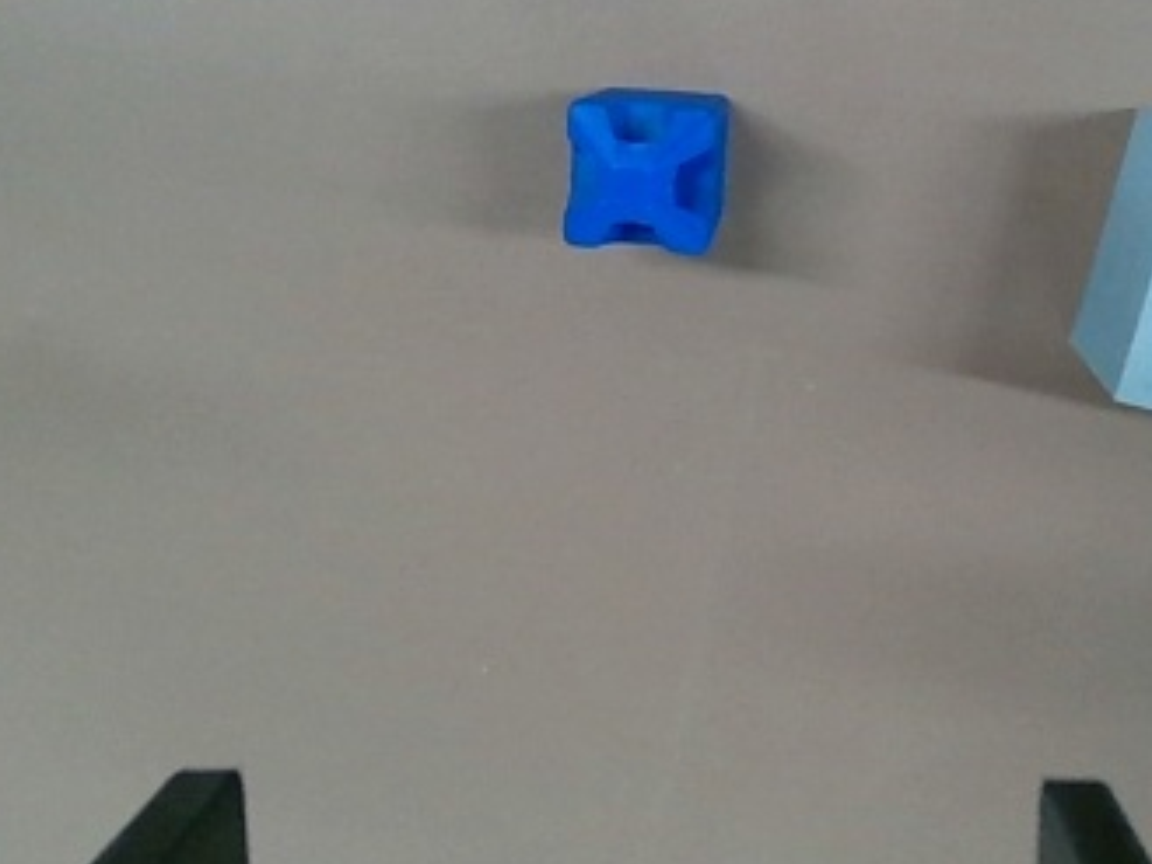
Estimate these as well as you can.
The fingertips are 0.36 m off the table.
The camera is 0.50 m above the table.
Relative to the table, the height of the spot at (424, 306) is 0.00 m.
